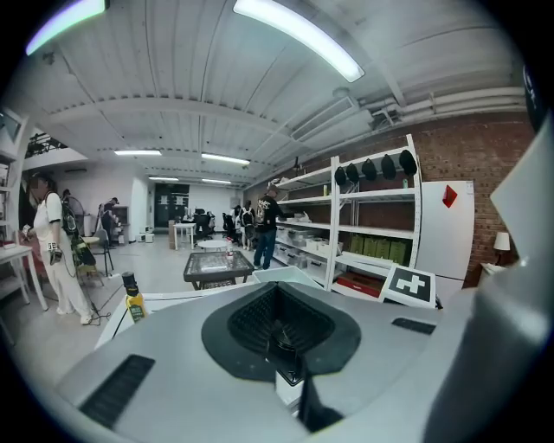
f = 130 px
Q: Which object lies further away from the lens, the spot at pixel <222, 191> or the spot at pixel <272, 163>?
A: the spot at pixel <222, 191>
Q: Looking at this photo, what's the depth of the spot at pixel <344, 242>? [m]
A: 2.12m
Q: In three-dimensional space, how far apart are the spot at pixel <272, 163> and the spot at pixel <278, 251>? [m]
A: 2.98m
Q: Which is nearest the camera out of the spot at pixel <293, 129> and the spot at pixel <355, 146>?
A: the spot at pixel <355, 146>
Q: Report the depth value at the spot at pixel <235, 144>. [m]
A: 2.99m
